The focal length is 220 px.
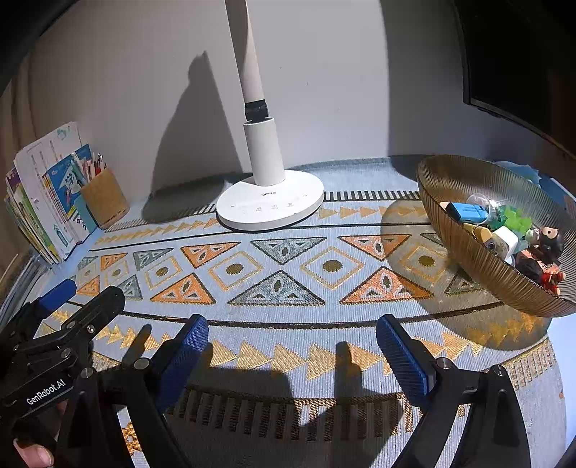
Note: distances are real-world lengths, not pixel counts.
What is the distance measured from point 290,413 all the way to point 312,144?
0.373 metres

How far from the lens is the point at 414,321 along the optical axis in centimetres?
15.2

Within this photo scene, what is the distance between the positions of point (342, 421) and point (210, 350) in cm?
11.2

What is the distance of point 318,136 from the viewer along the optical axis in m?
0.336

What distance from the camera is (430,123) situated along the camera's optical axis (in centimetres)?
28.2

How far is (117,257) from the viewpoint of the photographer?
0.920ft

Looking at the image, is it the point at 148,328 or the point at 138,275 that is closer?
the point at 148,328

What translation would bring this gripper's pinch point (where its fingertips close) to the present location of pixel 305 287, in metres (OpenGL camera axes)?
(0.013, 0.008, -0.067)

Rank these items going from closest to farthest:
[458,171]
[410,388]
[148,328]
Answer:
[410,388]
[148,328]
[458,171]

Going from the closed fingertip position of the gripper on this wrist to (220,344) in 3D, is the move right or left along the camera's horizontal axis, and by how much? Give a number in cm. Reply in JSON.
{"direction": "left", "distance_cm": 5.7}

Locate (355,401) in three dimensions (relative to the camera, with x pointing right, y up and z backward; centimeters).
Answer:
(4.3, -9.5, -11.7)

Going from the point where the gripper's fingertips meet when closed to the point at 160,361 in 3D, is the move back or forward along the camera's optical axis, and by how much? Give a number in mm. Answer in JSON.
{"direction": "back", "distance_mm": 61}

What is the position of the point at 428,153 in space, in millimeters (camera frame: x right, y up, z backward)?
(256, 189, -323)

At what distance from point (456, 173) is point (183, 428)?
0.411m

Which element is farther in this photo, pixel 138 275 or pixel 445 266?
pixel 138 275

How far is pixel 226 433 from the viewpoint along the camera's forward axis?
0.354ft

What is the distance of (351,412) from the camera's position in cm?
11.2

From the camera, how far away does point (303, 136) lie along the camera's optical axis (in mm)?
338

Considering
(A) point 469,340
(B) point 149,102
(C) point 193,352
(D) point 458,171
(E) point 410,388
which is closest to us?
(E) point 410,388

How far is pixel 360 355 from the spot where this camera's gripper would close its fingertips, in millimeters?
62

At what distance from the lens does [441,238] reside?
0.524 feet

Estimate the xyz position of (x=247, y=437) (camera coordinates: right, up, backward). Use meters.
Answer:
(-0.028, -0.118, -0.106)

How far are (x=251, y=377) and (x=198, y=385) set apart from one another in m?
0.043

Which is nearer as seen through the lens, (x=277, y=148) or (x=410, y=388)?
(x=410, y=388)

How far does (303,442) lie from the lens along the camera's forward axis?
0.101 m

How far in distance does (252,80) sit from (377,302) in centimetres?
30.1

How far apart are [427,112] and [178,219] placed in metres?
0.468
